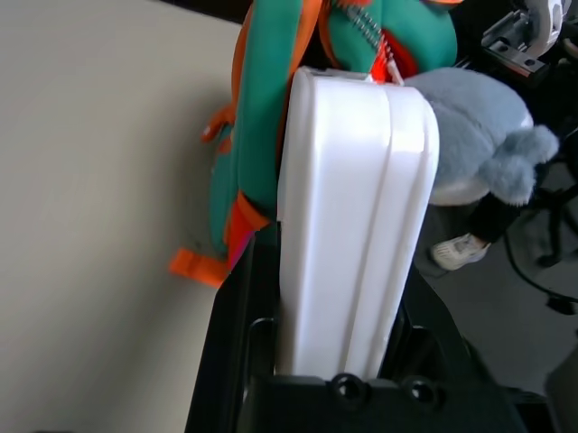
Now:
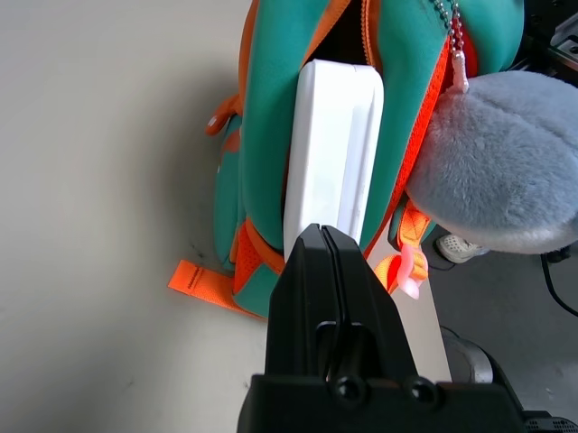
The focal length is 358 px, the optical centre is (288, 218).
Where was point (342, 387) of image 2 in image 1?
on the gripper
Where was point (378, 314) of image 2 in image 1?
on the gripper
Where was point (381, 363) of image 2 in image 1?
on the gripper
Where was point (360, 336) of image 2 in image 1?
on the gripper
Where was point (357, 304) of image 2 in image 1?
on the gripper
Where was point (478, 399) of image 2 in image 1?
on the gripper
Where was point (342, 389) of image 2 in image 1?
on the gripper
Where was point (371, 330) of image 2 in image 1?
on the gripper
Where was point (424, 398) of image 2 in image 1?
on the gripper
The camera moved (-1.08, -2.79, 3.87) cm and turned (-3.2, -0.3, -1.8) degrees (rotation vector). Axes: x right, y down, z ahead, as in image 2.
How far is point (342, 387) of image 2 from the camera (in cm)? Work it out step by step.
In image 1: it moves with the camera, so can't triangulate
Depth ≈ 6.2 cm
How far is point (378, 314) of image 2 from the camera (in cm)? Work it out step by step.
In image 1: it moves with the camera, so can't triangulate
Depth ≈ 8.5 cm
